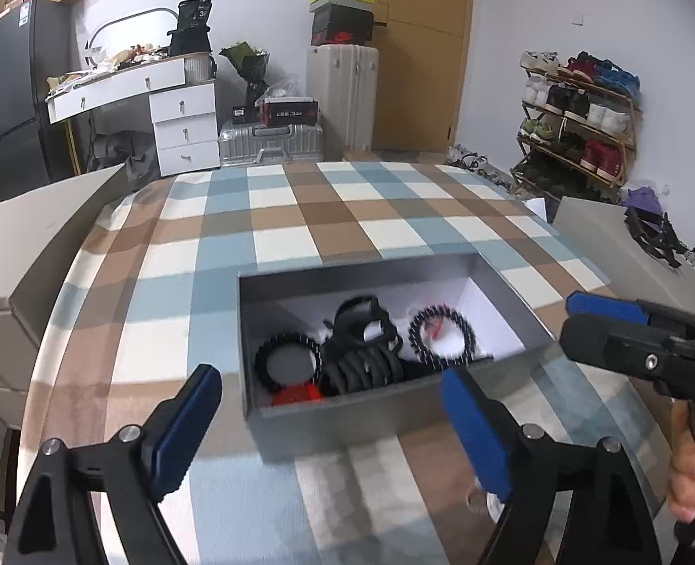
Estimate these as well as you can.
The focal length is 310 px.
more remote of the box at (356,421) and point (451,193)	Point (451,193).
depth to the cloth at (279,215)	38.4 cm.
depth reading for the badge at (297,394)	17.4 cm.
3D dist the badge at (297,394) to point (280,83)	174.3 cm.
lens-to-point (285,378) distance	19.8 cm.
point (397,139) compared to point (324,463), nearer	Point (324,463).
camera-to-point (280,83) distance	142.8 cm.
